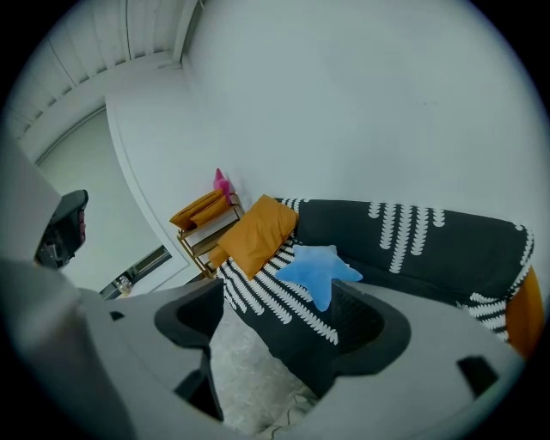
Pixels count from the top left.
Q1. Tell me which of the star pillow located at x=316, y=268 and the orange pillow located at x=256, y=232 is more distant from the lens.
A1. It would be the orange pillow.

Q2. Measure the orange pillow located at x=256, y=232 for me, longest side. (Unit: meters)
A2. Roughly 0.466 meters.

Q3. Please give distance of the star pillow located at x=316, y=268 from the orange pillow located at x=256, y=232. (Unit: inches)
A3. About 17.3 inches apart.

